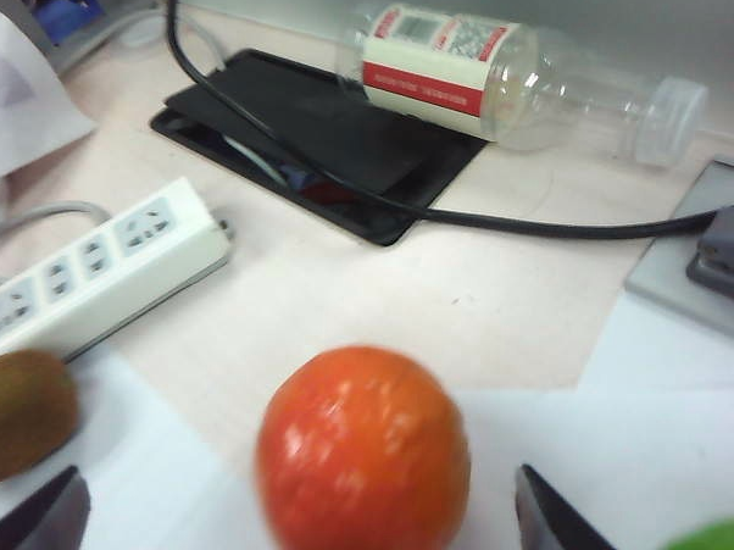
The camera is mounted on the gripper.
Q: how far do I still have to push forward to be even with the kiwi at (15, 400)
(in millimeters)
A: 119 millimeters
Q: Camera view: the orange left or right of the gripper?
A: Right
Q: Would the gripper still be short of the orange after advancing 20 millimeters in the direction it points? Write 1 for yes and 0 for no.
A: 1
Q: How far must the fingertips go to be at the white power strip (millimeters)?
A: 252 millimeters
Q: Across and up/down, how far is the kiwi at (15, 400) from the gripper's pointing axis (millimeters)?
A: Left 148 millimeters, then down 109 millimeters
